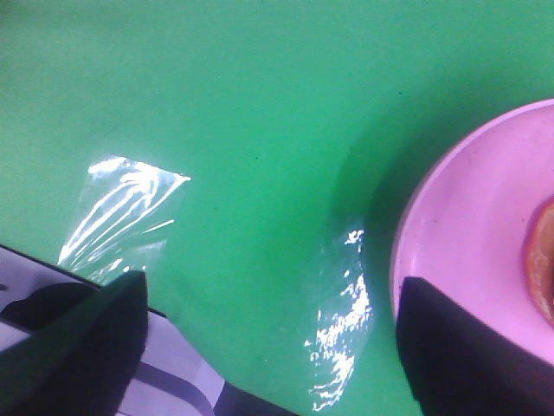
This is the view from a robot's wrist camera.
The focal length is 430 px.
Looking down the gripper's axis, the fingertips are behind the pink plate at pixel 458,251 by 11.8 centimeters.
The burger at pixel 540,260 lies ahead of the gripper tips, along the gripper axis, by 11.7 centimeters.
